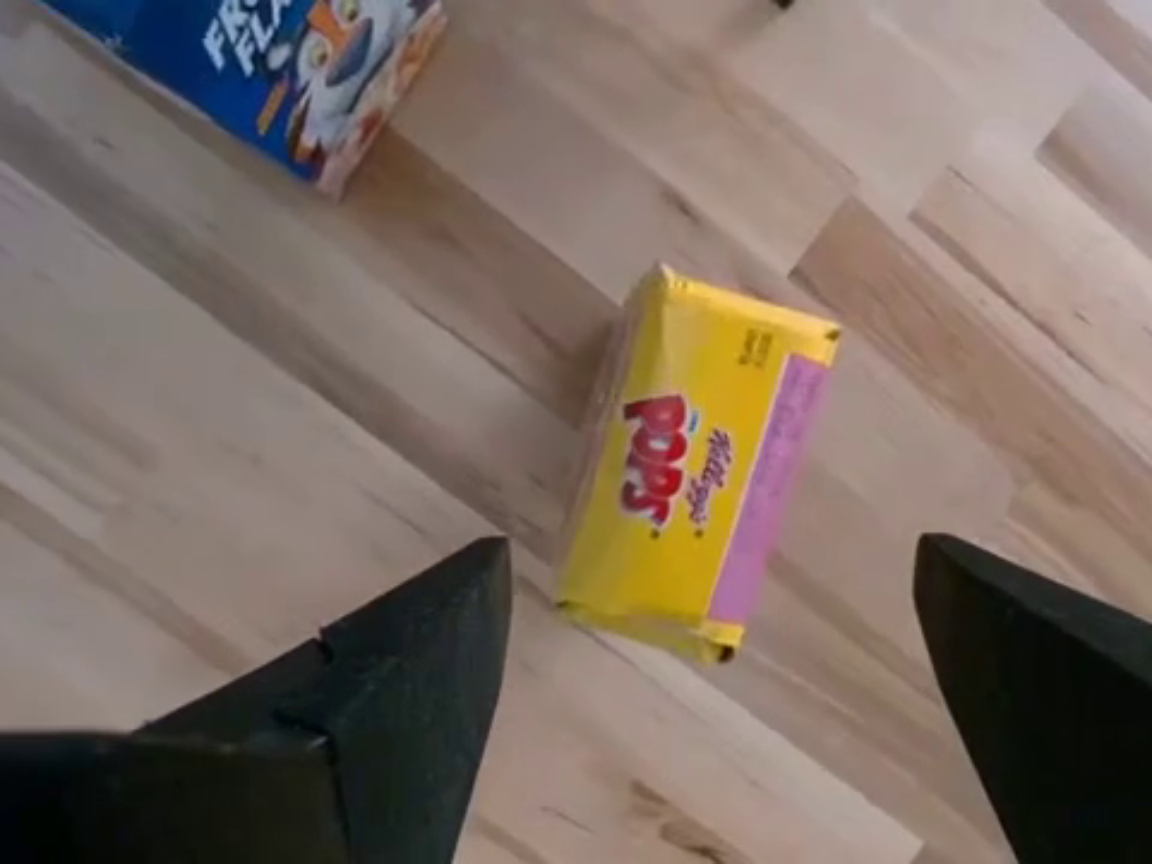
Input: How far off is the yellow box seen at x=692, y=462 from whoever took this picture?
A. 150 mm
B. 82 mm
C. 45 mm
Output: A
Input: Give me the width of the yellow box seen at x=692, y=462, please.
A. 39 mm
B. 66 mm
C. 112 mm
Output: A
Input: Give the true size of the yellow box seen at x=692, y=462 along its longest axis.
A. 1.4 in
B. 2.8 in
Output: B
